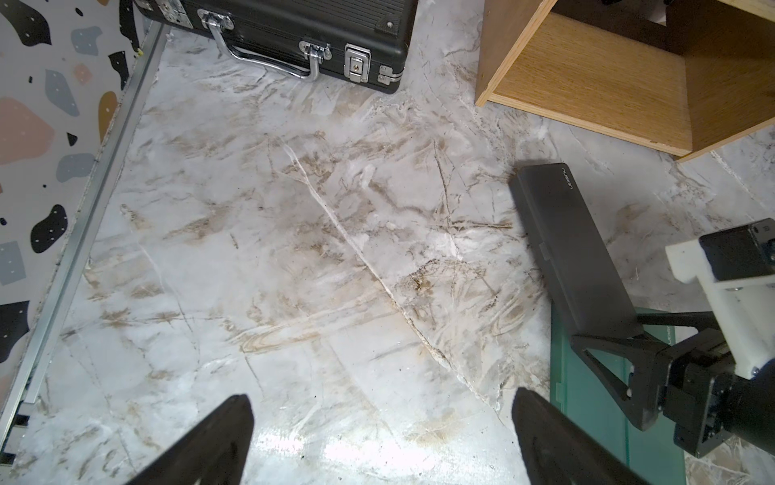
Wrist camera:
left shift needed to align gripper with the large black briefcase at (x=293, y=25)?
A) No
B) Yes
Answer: B
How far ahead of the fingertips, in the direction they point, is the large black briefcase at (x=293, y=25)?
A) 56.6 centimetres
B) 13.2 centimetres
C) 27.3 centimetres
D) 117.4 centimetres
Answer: C
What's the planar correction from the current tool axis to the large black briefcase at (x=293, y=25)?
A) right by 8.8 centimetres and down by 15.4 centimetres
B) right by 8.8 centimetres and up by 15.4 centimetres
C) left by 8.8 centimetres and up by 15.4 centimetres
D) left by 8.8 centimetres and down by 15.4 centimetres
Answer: C
